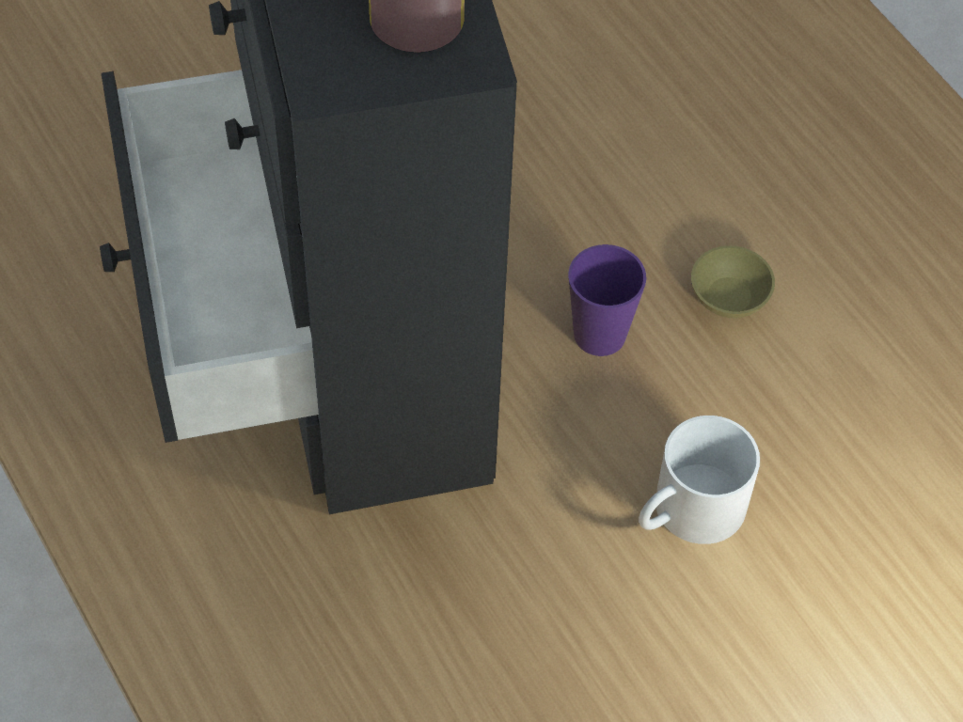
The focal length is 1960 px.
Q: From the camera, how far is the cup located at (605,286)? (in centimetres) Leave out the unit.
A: 202
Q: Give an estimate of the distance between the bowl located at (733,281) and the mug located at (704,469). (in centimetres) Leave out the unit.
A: 23
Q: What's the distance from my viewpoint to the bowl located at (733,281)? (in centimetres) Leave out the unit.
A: 207
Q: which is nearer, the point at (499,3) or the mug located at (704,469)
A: mug located at (704,469)
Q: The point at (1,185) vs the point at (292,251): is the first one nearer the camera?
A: no
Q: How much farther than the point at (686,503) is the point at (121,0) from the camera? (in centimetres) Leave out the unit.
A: 43
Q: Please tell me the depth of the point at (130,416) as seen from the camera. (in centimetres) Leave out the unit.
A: 197
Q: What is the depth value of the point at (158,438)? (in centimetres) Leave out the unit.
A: 196
